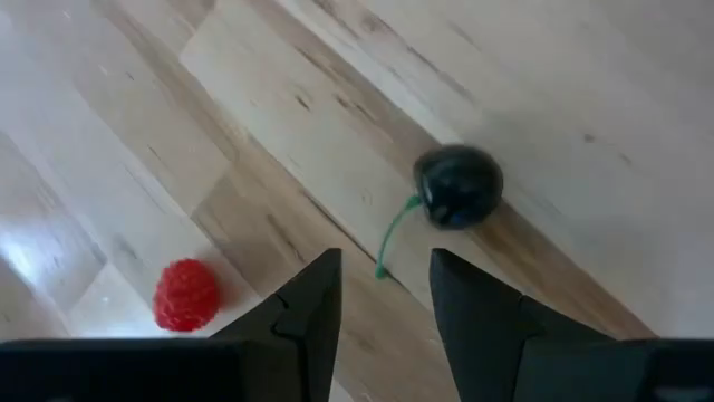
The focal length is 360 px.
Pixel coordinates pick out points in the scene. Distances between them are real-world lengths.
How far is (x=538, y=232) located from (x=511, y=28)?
0.067 metres

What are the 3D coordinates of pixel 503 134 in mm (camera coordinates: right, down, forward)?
(47, -23, 117)

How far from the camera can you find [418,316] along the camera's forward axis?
0.409 ft

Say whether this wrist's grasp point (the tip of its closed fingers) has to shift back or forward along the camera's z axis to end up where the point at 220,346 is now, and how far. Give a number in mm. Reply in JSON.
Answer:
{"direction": "back", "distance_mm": 75}

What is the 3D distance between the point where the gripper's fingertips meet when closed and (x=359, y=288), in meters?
0.026

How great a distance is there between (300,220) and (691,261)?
12.3cm

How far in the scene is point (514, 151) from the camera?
0.381ft

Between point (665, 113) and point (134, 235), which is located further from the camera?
point (134, 235)

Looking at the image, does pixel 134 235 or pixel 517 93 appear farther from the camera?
pixel 134 235

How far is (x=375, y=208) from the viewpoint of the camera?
5.06 inches

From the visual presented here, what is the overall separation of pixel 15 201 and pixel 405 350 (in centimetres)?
20.1

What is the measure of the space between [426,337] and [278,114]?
0.098 m

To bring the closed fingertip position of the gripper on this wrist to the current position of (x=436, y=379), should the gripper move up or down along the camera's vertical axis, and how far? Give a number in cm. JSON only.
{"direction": "down", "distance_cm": 4.1}

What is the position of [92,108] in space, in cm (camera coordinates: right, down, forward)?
(-12.3, -4.4, 16.4)

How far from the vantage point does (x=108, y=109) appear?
0.529 feet

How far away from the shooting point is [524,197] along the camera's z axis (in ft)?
0.379

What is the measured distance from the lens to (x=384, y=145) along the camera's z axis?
0.128 m

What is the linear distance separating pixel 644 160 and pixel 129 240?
0.196m

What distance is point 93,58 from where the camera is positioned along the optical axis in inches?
6.45

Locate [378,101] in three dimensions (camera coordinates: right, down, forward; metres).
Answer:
(0.007, -0.037, 0.128)

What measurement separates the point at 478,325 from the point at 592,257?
0.061 metres

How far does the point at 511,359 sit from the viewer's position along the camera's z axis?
62 millimetres

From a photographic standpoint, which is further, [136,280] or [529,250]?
[136,280]

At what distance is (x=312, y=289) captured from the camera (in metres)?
0.076

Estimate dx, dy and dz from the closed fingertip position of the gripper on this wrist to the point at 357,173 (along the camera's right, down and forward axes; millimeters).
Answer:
(-11, -30, 21)
